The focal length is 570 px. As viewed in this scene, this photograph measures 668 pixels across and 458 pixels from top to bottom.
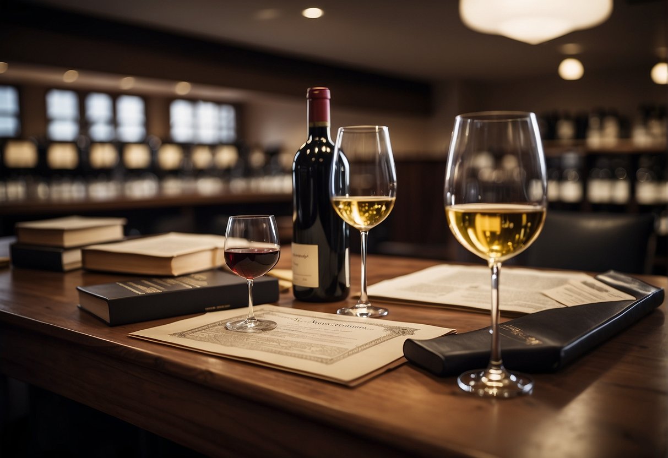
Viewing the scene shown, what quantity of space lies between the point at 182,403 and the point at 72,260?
82 cm

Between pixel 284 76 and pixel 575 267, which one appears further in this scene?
pixel 284 76

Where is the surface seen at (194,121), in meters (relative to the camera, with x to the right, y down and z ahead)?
(-2.93, -2.25, 11.91)

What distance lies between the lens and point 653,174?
152 inches

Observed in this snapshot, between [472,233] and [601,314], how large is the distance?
0.92ft

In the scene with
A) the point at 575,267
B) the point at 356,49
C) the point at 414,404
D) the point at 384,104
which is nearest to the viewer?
the point at 414,404

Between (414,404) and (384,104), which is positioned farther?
(384,104)

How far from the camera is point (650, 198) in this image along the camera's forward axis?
3.65m

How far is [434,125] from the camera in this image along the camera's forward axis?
853 centimetres

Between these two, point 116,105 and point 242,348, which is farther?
point 116,105

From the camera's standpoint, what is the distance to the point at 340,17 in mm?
4375

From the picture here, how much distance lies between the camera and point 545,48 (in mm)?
5816

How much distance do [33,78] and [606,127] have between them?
8816mm

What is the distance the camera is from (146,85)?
1003 cm

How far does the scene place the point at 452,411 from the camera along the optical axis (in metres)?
0.52

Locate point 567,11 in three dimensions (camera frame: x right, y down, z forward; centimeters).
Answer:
(97, -91, 236)

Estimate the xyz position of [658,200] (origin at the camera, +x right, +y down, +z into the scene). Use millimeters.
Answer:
(2078, -185, 3627)

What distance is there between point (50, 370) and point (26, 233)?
674mm

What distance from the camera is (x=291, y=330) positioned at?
78 cm

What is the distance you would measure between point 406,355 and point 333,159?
1.10ft

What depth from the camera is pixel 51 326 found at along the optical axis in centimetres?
85

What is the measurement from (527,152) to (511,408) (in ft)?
0.78

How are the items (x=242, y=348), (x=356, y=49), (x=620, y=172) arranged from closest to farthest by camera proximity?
(x=242, y=348) < (x=620, y=172) < (x=356, y=49)
